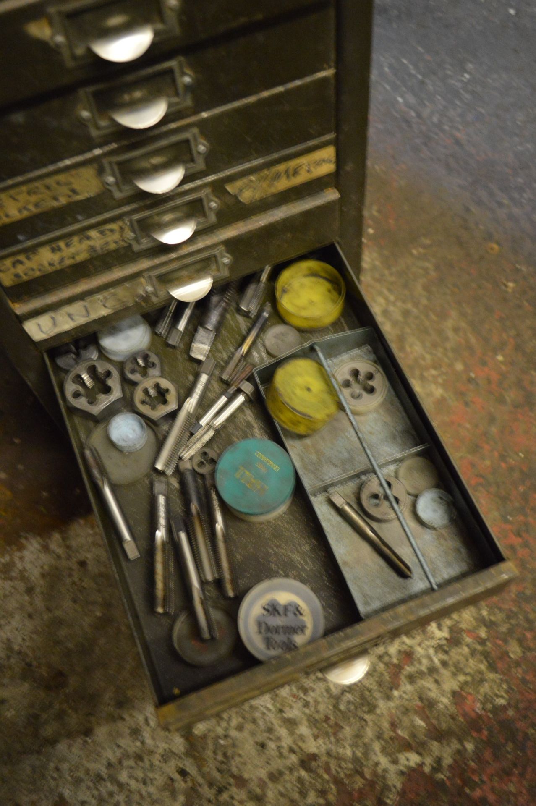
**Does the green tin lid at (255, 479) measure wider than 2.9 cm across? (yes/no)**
Yes.

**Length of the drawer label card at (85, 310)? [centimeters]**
About 9.0 cm.

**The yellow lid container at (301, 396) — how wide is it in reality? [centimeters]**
About 5.8 cm.

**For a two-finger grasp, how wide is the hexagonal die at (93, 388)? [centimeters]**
About 4.5 cm.

